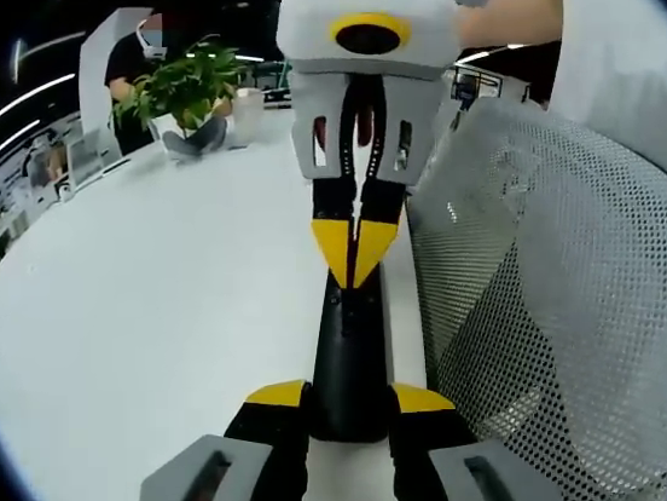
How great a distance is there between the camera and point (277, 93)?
57.34 inches

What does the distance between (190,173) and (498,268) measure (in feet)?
1.684

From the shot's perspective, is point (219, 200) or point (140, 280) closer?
point (140, 280)

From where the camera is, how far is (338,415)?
0.102 meters

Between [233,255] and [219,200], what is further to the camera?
[219,200]

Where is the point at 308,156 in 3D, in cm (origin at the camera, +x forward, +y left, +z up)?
(14.0, 1.5, 5.4)

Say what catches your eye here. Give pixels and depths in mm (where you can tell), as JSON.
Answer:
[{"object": "white short sleeve", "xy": [624, 29]}, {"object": "remote control", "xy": [349, 350], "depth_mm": 139}]

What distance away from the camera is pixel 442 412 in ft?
0.238

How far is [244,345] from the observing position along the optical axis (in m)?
0.150

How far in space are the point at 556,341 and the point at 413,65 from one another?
0.156m

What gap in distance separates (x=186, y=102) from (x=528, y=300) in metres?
0.724

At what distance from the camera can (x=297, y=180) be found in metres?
0.365

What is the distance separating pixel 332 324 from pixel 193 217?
0.238 meters

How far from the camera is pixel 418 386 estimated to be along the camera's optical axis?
0.122 m

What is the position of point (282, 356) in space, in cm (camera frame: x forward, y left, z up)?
(14.5, 3.2, -6.4)

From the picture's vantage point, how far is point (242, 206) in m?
0.305

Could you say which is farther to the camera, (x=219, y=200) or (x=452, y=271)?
(x=219, y=200)

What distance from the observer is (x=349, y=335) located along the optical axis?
0.480ft
